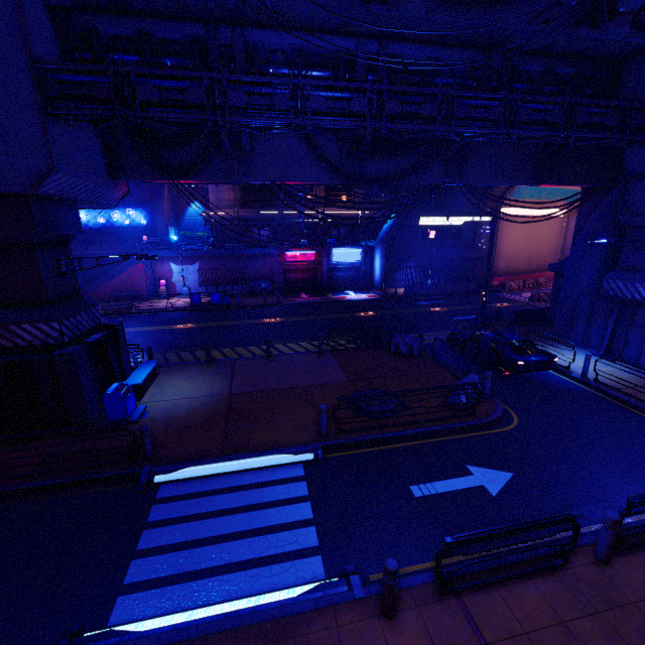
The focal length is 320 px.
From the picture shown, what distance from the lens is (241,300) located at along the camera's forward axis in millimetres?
30859

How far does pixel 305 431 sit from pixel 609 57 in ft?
61.3

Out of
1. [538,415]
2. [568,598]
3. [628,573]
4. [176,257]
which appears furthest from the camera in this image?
[176,257]

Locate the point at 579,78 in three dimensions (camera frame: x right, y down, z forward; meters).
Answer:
(10.55, -10.02, 13.22)

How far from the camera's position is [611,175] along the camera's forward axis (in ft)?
56.3

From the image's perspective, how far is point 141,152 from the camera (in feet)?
39.5

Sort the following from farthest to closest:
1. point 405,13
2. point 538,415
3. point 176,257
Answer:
point 176,257 → point 538,415 → point 405,13

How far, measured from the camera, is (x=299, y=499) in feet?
26.2

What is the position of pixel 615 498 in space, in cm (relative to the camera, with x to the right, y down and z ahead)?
(714, 429, 786)

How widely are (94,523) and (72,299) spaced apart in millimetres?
7925

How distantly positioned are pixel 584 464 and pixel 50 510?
45.8 feet

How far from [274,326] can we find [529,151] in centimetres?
1765

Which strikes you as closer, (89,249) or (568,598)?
(568,598)

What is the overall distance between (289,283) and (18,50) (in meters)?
28.3

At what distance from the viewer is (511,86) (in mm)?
13234

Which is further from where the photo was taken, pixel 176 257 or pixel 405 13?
pixel 176 257

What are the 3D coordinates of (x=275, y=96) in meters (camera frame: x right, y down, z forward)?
(-1.44, -6.93, 9.88)

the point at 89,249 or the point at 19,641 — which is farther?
the point at 89,249

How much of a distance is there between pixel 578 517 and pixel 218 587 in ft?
26.0

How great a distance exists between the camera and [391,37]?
11.3 meters

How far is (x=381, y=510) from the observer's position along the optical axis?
764cm

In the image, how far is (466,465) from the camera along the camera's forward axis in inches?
357

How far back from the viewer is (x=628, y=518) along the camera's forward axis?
7.32 m
